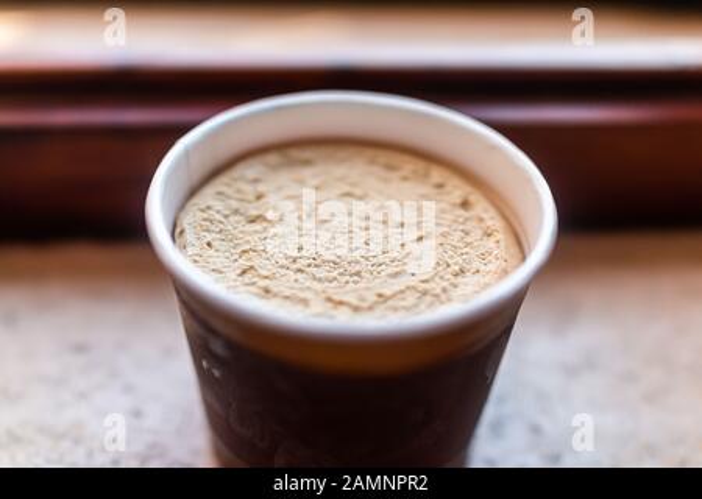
[request] How long does the creamy beige froth at (347, 233) measure from end to end?
[reply] close to 7.3 centimetres
[request] Before the grasp: does the paper cup at (347, 360) fit within a 10 centimetres grip aperture?
[reply] Yes
[request] In this image, which is closer: the white cup rim at (339, 325) or the creamy beige froth at (347, 233)?
[reply] It's the white cup rim.
[request] How long does the white cup rim at (339, 325) measure from end to end?
[reply] Approximately 7.7 centimetres.
[request] Estimate the true distance between the paper cup at (347, 360) and the creamy beige froth at (347, 233).
[reply] Around 4.1 centimetres.
